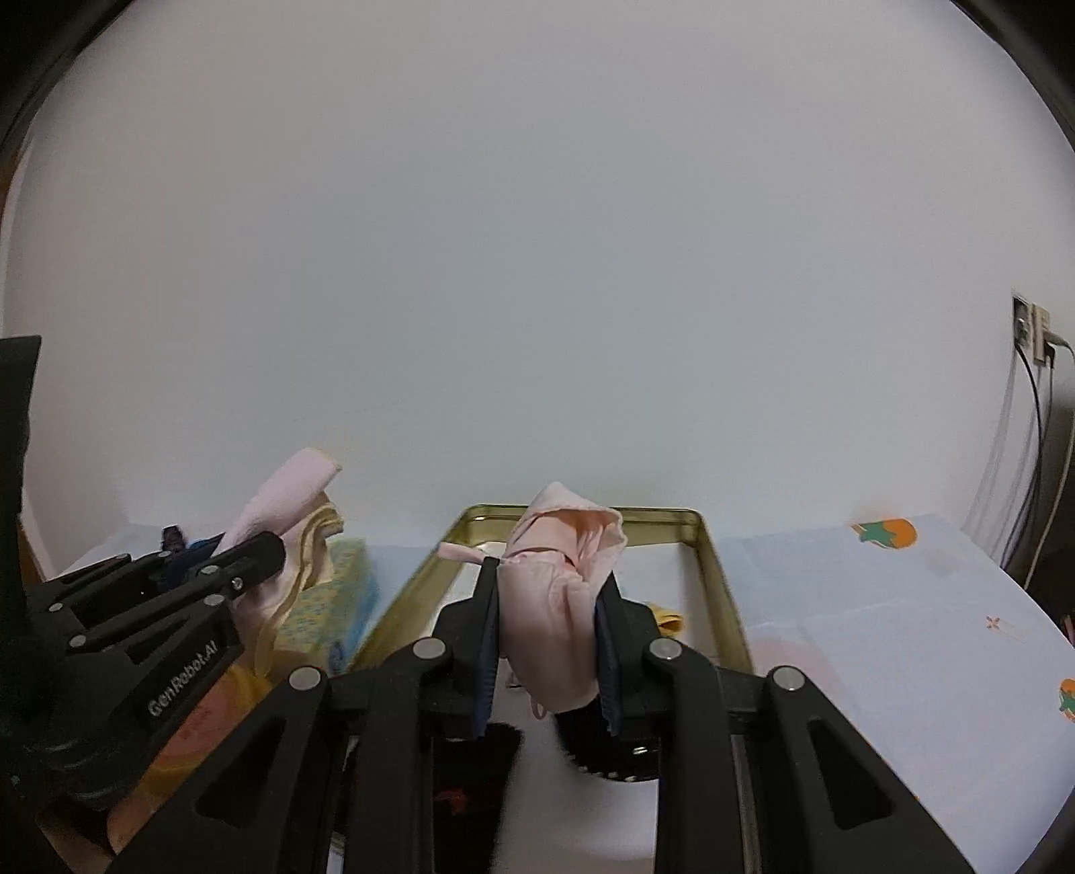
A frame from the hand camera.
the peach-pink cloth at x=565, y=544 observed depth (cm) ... 11
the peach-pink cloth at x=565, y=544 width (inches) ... 1
